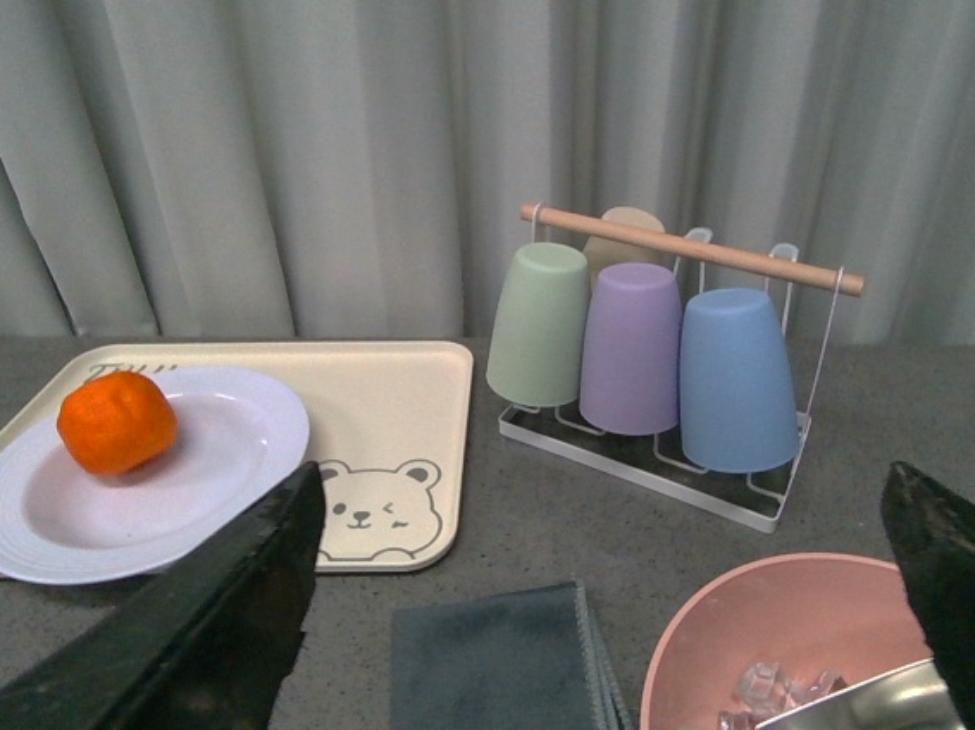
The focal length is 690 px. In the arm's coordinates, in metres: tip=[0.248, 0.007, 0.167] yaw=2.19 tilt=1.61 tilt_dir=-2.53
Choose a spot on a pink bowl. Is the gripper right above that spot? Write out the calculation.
Pink bowl: at (774, 636)
Going straight down, the gripper lands: below the image
Offset right in the image ≈ 0.111 m
Offset up in the image ≈ 0.157 m
Image right, in the arm's axes = (cos(yaw), sin(yaw)) = (cos(2.19), sin(2.19)) = (-0.580, 0.814)
Image up, in the arm's axes = (-sin(yaw), cos(yaw)) = (-0.814, -0.580)
Move = offset right × image right + offset up × image up = 0.111 × (-0.580, 0.814) + 0.157 × (-0.814, -0.580) = (-0.192, -0.001) m
New position = tip + move = (0.248, 0.007) + (-0.192, -0.001) = (0.056, 0.006) m
Distance to move = √((-0.192)² + (-0.001)²) = 0.192 m
Lined up (within 0.02 m)? 0.192 ≥ 0.02, so no
